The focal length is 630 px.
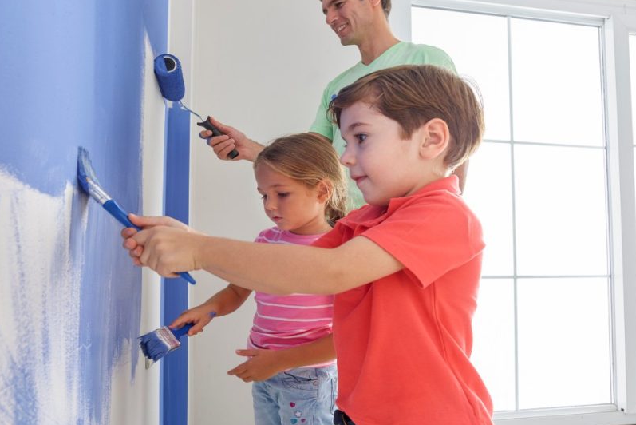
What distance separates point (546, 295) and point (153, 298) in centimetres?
192

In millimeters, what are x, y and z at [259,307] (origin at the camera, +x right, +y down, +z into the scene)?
(-121, 198, 1324)

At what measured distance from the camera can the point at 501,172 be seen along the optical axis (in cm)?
259

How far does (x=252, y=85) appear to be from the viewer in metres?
2.26

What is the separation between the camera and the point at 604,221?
8.71 feet

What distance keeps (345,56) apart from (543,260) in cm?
119

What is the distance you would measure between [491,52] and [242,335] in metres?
1.53

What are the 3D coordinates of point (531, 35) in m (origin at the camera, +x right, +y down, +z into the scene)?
(0.91, -0.75, 2.63)

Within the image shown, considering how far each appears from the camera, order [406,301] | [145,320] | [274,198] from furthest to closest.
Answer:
1. [274,198]
2. [145,320]
3. [406,301]

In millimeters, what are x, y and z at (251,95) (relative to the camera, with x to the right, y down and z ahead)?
(-237, -421, 2260)

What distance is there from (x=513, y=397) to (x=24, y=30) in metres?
2.53

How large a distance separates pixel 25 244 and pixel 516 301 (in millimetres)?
2458

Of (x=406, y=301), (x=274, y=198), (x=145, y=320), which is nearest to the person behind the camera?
(x=406, y=301)

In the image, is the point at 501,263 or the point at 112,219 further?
the point at 501,263

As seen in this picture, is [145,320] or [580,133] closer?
[145,320]

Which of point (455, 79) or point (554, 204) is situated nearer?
point (455, 79)

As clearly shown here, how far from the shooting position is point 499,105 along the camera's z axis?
2.60 m

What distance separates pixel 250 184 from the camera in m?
2.23

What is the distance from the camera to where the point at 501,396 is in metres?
2.52

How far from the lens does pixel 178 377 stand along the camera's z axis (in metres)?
1.49

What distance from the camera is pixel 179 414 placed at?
1479mm

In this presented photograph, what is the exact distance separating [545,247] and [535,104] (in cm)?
61

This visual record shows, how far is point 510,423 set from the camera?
8.04 feet
